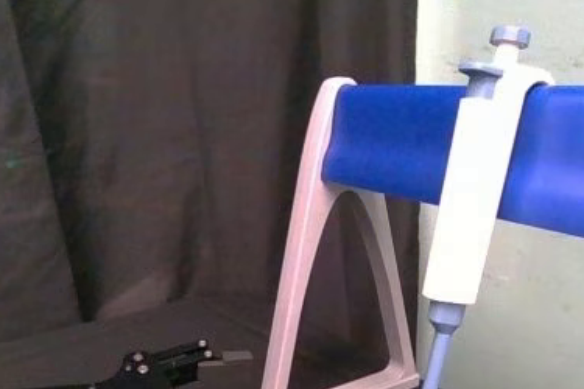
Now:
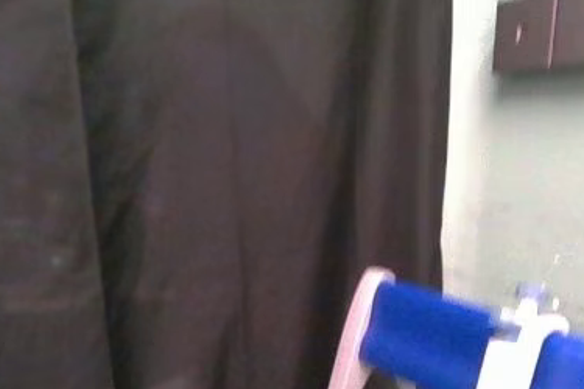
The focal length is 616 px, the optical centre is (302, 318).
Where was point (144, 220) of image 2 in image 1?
[83, 76]
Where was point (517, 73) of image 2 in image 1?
out of view
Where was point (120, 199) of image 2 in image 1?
[54, 52]
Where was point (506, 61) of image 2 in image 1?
out of view
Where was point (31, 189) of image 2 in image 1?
out of view
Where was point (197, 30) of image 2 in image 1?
out of view
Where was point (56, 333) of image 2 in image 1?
out of view
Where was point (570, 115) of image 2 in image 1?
out of view
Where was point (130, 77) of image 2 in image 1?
out of view
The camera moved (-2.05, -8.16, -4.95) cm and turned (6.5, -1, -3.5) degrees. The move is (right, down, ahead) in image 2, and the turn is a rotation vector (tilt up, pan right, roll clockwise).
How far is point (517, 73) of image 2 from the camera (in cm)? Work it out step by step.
In image 1: out of view, so can't triangulate
Estimated depth: about 79.4 cm
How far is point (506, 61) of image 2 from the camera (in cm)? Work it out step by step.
In image 1: out of view, so can't triangulate
Estimated depth: about 76.4 cm
